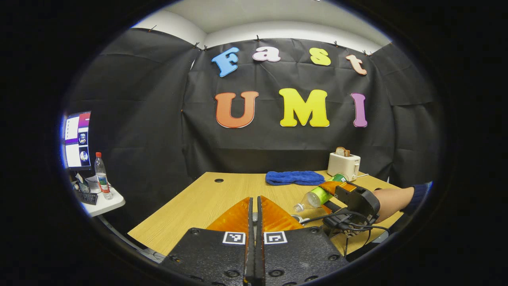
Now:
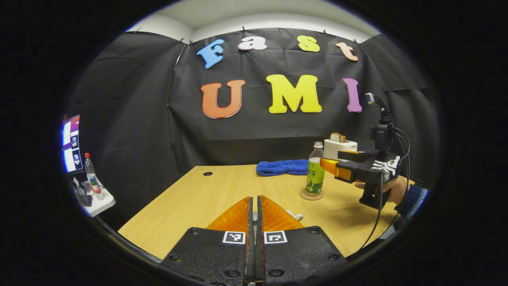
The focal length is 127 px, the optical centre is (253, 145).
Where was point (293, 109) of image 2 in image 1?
[303, 123]
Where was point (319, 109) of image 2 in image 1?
[327, 124]
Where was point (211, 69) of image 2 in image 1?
[225, 78]
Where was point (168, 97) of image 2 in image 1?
[182, 103]
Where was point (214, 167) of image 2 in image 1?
[224, 174]
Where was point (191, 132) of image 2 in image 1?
[203, 139]
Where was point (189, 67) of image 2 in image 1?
[204, 74]
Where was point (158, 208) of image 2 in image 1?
[172, 211]
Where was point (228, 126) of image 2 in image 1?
[240, 136]
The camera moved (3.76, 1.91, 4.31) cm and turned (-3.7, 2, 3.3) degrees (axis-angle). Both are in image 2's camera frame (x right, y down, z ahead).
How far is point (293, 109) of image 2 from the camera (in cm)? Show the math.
In image 1: (303, 123)
Lens distortion: too large to triangulate
Depth ≈ 70.4 cm
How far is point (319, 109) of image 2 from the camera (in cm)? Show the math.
In image 1: (327, 124)
Lens distortion: too large to triangulate
Depth ≈ 68.0 cm
